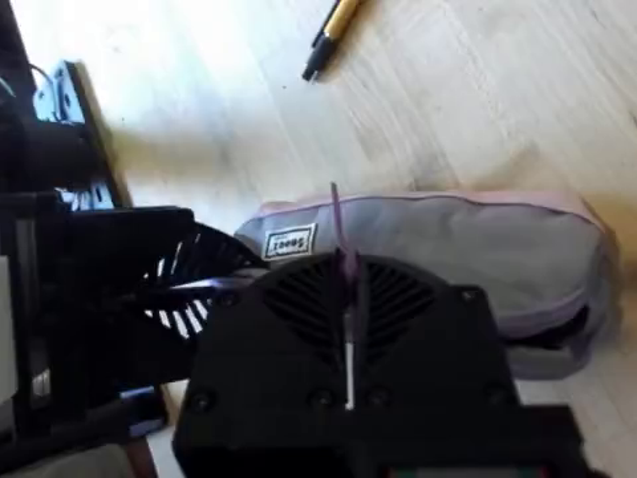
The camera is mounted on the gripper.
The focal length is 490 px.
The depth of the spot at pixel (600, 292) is 20 cm.
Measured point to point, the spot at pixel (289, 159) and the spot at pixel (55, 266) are 18 cm apart.
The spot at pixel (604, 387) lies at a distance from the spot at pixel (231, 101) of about 32 cm.
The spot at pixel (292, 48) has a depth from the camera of 35 cm.
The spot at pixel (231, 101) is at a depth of 39 cm.
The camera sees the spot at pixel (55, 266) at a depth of 22 cm.
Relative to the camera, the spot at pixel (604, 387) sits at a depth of 24 cm.
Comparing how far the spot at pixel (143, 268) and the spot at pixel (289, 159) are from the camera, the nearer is the spot at pixel (143, 268).
